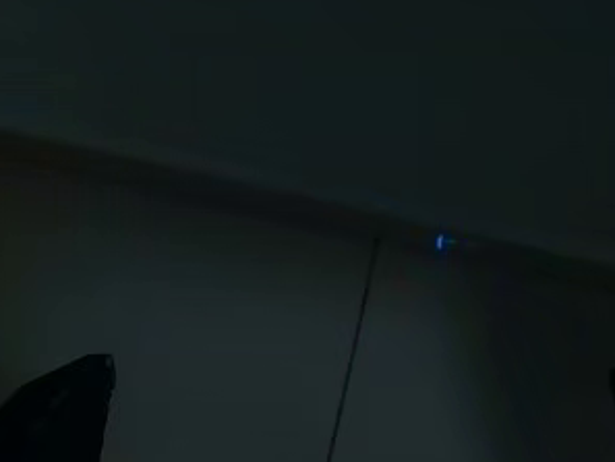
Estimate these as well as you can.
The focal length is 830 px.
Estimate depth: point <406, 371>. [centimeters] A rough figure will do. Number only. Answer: 65
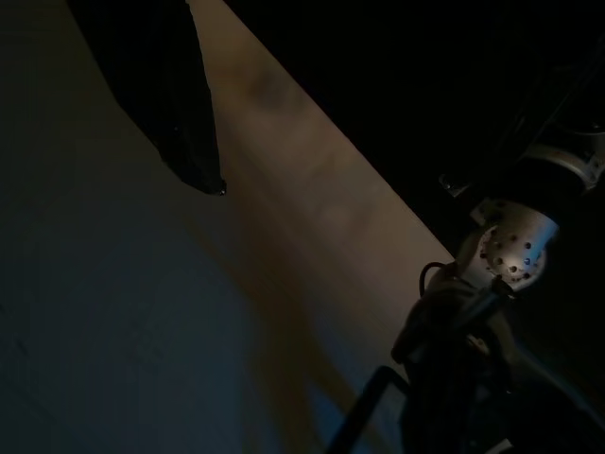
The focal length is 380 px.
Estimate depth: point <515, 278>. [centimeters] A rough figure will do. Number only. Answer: 30
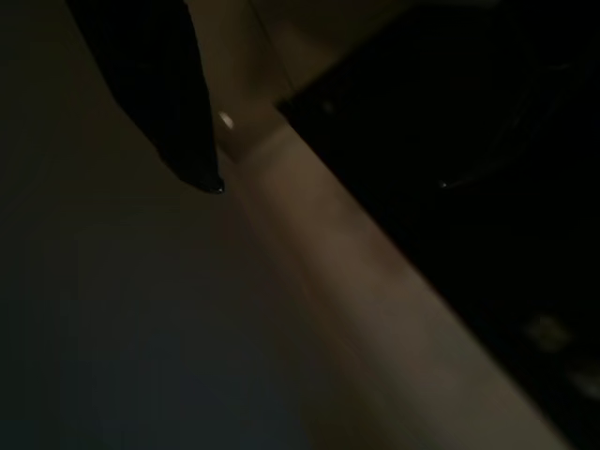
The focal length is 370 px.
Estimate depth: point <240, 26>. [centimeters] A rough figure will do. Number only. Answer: 77
